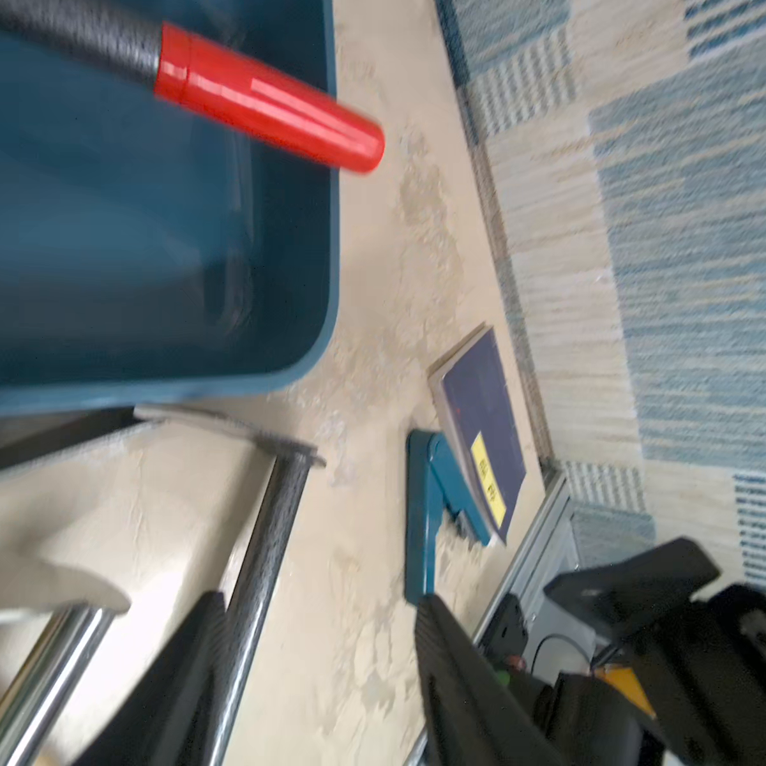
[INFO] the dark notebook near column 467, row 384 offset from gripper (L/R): 0.143 m right.
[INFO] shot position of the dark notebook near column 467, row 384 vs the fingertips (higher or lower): Higher.
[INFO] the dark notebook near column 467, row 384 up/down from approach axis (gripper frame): 0.119 m down.
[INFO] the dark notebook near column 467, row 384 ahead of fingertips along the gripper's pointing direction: 0.321 m.
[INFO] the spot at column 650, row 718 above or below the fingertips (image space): Below.
